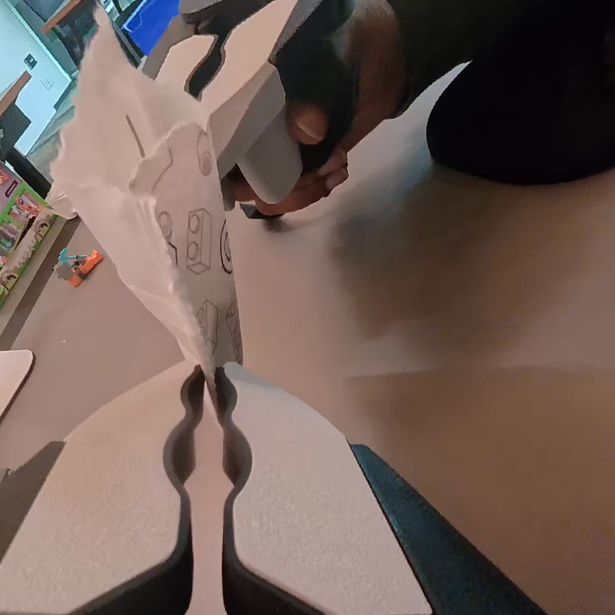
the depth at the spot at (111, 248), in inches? 4.0 inches.
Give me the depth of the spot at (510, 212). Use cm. 26.1 centimeters.
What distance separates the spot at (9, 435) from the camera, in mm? 344 millimeters.
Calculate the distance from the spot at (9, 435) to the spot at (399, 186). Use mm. 352 millimeters.
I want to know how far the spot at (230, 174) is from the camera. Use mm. 221 millimeters.
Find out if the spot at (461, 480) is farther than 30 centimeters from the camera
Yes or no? No.
